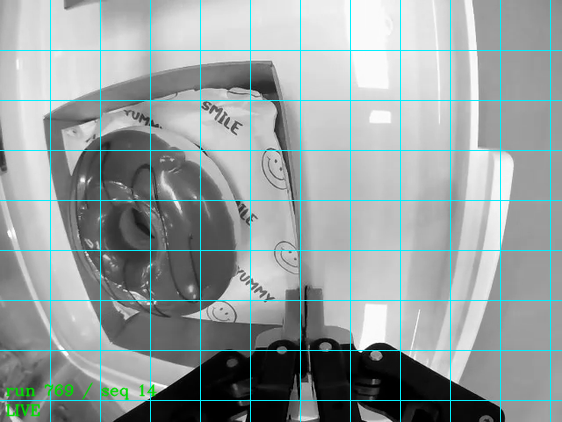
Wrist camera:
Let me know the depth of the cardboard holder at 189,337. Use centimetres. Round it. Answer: 17 cm
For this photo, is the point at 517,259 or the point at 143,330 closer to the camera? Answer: The point at 517,259
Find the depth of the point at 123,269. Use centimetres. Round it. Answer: 13 cm
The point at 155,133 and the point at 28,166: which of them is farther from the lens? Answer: The point at 28,166
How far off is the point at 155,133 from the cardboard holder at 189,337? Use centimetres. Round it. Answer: 11 cm
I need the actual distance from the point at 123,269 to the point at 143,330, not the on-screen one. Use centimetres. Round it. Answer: 7 cm
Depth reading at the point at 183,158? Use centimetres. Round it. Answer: 11 cm
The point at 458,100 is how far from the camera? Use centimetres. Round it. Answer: 11 cm
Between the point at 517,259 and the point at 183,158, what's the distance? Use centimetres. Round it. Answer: 17 cm
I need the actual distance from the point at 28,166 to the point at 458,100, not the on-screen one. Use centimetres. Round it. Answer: 27 cm
